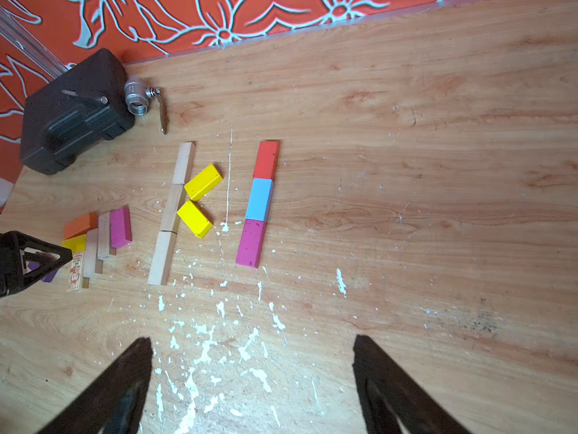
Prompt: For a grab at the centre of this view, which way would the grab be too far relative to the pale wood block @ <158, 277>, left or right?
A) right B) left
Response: A) right

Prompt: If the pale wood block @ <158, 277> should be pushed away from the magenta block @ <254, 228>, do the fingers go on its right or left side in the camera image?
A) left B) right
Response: B) right

